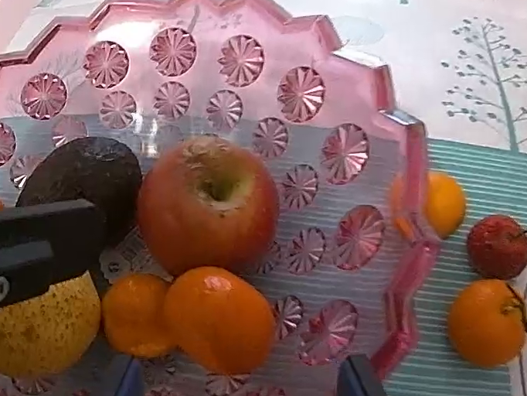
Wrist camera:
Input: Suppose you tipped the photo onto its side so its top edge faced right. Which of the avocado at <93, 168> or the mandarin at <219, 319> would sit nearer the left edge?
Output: the mandarin
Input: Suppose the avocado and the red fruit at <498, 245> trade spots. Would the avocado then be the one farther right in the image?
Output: yes
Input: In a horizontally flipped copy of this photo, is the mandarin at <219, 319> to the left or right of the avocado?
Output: left
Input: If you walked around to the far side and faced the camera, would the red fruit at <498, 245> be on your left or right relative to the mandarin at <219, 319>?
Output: left
